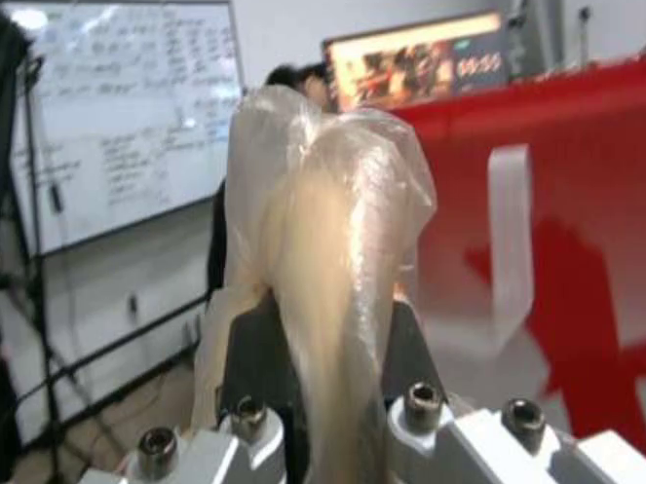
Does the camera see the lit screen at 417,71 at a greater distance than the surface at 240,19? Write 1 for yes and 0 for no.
0
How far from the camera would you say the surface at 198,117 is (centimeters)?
~278 centimeters.
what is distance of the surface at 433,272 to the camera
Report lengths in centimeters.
~42 centimeters.
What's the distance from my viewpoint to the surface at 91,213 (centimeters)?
~227 centimeters.
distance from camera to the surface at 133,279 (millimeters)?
~2642 millimeters.
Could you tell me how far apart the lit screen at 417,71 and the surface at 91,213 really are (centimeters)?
~165 centimeters.
